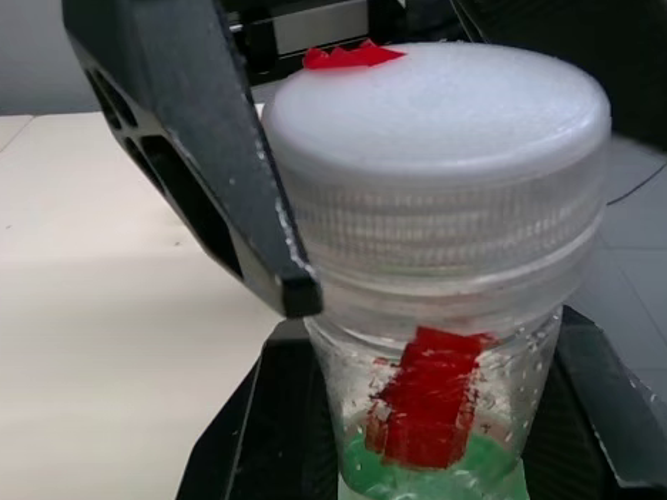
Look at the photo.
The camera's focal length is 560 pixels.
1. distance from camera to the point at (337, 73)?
It's roughly 6.3 cm from the lens.
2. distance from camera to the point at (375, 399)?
It's roughly 6.2 cm from the lens.
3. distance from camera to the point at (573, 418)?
It's roughly 5.8 cm from the lens.
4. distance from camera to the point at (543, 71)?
It's roughly 5.9 cm from the lens.
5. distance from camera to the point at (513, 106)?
It's roughly 5.5 cm from the lens.
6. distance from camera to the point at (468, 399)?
It's roughly 5.9 cm from the lens.
